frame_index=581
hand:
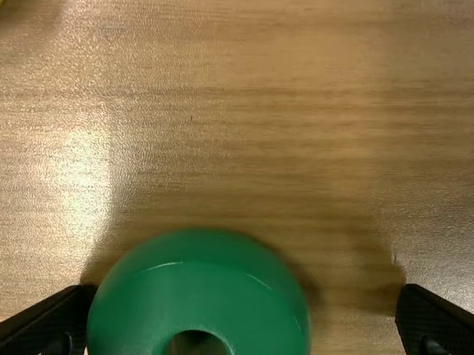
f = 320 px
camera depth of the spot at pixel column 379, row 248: 9.1 cm
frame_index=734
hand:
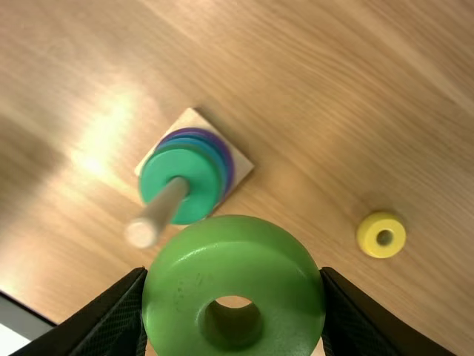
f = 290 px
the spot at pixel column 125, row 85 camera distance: 28.1 cm
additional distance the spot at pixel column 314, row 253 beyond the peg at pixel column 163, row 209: 16.6 cm
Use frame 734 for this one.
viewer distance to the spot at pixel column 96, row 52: 27.4 cm
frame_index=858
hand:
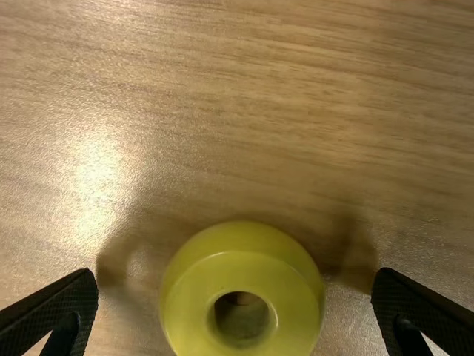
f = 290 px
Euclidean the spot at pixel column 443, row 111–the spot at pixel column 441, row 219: 3.4 cm
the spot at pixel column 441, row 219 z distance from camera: 9.1 cm
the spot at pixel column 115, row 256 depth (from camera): 9.7 cm
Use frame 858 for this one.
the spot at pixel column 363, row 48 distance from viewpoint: 8.1 cm
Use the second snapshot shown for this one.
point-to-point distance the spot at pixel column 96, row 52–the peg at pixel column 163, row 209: 20.7 cm
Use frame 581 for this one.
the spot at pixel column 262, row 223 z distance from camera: 9.1 cm
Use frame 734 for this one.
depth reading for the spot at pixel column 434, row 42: 27.8 cm
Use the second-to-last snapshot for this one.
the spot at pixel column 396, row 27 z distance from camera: 27.5 cm
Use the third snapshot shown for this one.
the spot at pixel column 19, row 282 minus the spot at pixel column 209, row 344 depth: 2.0 cm
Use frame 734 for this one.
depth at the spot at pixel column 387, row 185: 30.6 cm
